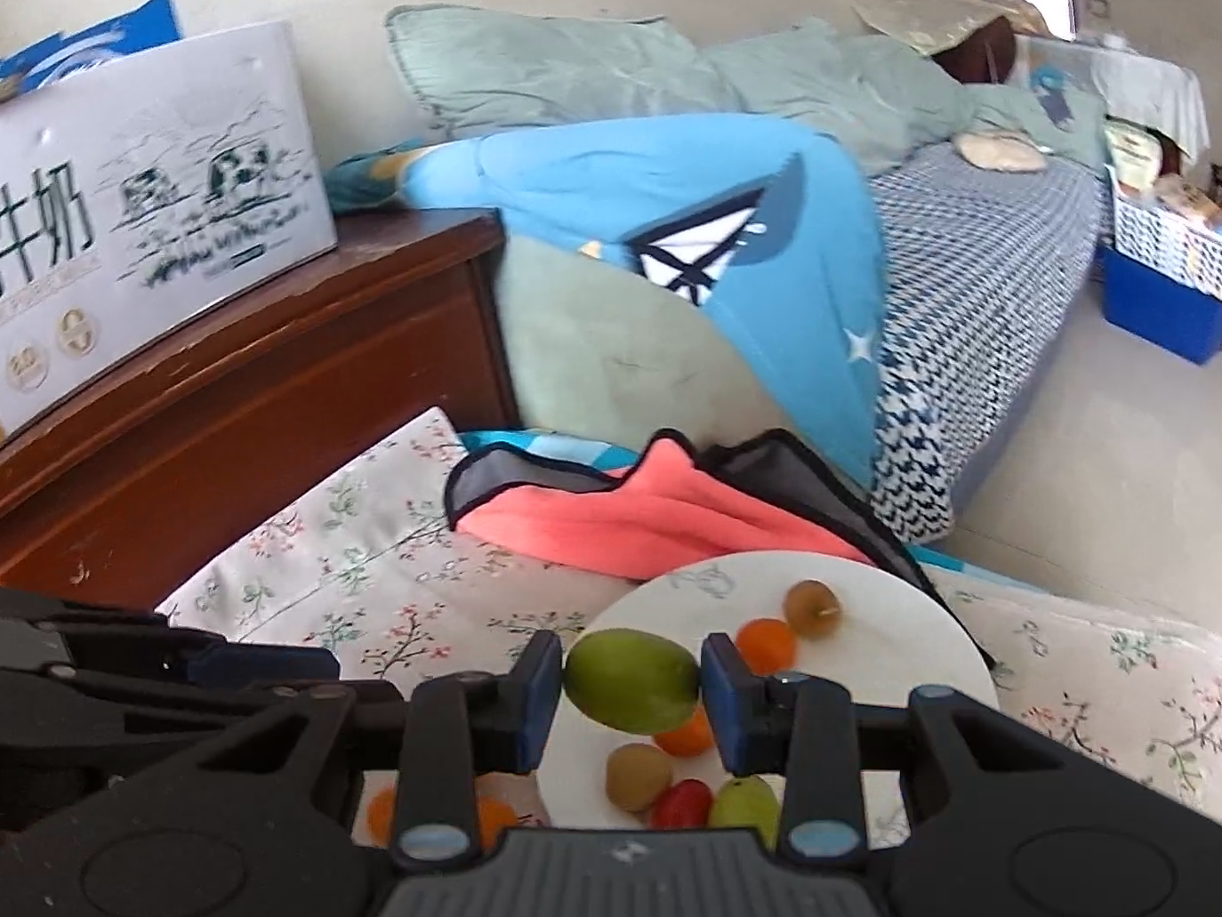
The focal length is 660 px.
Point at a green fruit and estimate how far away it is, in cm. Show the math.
Position in the image: (624, 678)
Opposite edges: (619, 730), (644, 632)
Span in the image = sqrt((644 - 619)**2 + (730 - 632)**2) = 101 px
Physical span ~ 2.3 cm
Depth = focal length * physical span / span in the image = 660 * 2.3 / 101 = 15.0 cm
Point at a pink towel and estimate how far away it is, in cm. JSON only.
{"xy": [669, 517], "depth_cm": 37.6}
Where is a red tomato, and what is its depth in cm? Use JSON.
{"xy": [683, 806], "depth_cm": 23.4}
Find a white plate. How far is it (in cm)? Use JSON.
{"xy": [896, 641], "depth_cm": 29.3}
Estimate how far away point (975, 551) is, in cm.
81.3
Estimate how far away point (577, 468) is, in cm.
45.6
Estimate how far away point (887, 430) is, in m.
0.422
